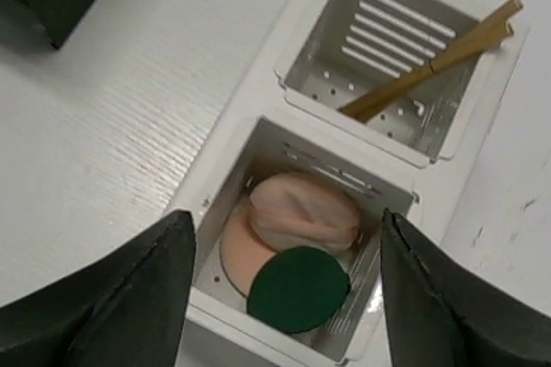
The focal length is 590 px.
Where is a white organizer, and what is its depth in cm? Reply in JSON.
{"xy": [366, 15], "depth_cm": 31.2}
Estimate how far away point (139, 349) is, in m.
0.103
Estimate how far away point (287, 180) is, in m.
0.289
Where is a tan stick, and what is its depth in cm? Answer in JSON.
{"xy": [494, 29], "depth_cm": 26.5}
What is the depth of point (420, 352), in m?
0.098
